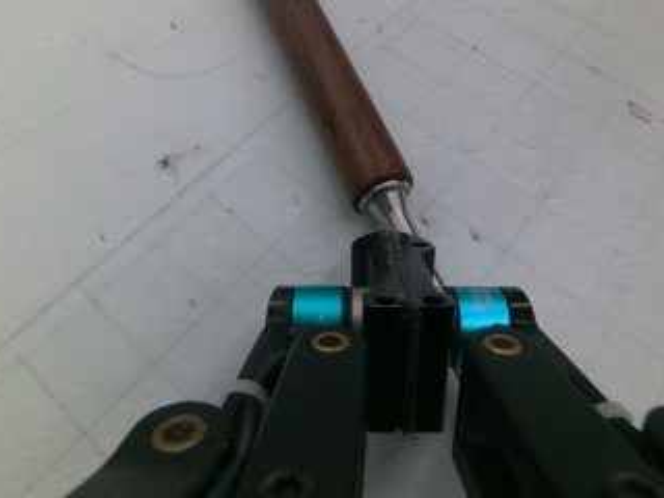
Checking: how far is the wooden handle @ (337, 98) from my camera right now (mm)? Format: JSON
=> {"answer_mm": 116}
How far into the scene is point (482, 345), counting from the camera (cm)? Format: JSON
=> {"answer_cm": 6.7}
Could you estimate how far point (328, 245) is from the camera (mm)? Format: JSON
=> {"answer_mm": 119}
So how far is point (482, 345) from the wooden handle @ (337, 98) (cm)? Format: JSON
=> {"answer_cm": 7.6}
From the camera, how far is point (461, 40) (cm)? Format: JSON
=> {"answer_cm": 15.5}
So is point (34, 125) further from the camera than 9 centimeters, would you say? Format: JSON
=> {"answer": true}
